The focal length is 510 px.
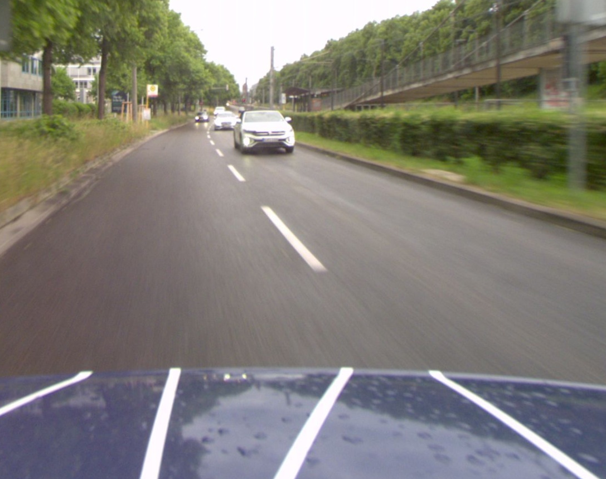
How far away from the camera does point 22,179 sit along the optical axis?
6.97 m

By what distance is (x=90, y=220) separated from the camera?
7384 millimetres

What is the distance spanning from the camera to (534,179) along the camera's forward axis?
1112 centimetres

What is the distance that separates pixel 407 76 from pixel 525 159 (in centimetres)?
2460

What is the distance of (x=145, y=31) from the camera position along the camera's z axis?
64.0 ft

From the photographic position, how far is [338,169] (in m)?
12.9

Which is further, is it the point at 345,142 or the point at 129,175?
the point at 345,142

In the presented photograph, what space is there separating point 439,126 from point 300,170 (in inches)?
151

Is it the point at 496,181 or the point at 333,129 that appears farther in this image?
the point at 333,129

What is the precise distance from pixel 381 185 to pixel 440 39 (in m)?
78.5

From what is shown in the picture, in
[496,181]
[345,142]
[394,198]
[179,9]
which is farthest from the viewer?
[179,9]

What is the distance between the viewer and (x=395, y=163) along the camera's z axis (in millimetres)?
13253

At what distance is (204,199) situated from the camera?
8.80 meters

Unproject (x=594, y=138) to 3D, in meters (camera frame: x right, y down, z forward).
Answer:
(4.47, -1.70, 9.32)

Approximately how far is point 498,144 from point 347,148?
18.7ft

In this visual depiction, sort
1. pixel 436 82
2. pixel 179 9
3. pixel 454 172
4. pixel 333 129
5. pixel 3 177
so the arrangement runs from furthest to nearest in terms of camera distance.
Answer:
pixel 179 9
pixel 436 82
pixel 333 129
pixel 454 172
pixel 3 177

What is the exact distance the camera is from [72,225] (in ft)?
23.2

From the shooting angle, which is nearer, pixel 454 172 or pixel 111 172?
pixel 454 172

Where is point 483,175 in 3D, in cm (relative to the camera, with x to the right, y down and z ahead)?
(336, -133, 1104)

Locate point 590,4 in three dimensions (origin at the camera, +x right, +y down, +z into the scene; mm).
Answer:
(3920, -3310, 7717)

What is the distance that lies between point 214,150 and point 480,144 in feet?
29.0

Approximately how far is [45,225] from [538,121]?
29.7 ft

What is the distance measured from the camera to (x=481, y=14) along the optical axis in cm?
6726
